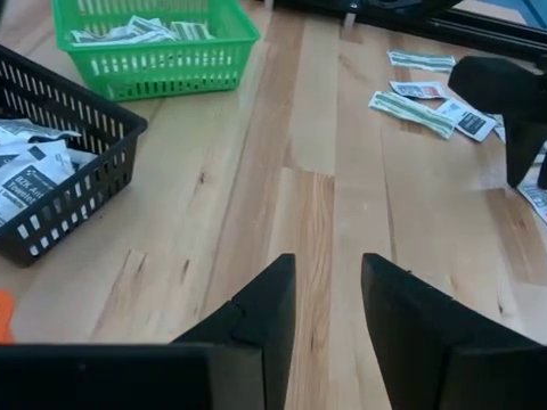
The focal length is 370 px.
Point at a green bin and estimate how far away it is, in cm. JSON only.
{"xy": [131, 72], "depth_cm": 29.7}
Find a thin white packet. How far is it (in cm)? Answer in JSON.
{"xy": [10, 131], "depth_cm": 23.2}
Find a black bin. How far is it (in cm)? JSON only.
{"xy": [15, 90], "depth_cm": 26.8}
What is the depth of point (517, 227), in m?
0.310
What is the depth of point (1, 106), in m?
0.282
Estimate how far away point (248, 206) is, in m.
0.274
